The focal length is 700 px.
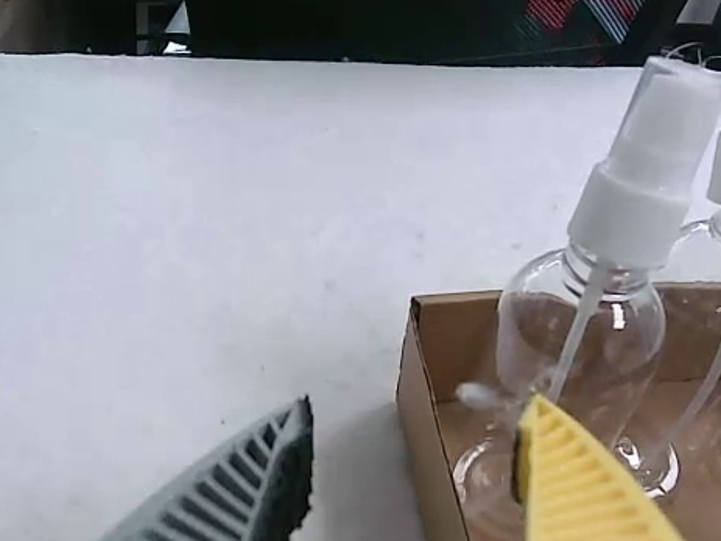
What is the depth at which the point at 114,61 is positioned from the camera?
17.47 inches

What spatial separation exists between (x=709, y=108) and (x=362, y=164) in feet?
0.820

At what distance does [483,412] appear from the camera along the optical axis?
0.256 meters

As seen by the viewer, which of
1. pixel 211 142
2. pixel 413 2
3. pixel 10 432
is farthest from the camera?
pixel 413 2

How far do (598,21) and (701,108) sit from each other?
0.542m

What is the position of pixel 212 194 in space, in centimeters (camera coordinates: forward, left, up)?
(35.3, 7.4, 3.8)

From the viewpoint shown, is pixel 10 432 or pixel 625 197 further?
pixel 10 432

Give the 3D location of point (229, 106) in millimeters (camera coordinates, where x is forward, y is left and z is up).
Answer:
(412, 77, 96)

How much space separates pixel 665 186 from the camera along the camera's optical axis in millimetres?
142

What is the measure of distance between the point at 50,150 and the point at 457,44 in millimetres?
392

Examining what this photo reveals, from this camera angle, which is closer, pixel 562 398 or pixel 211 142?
pixel 562 398

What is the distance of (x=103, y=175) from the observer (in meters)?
0.358

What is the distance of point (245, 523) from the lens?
9.3 cm

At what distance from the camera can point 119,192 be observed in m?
0.350

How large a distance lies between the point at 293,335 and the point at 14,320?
11.3cm

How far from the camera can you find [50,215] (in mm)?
334

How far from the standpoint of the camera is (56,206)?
0.339 metres

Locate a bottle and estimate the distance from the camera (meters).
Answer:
(584, 312), 0.168 meters
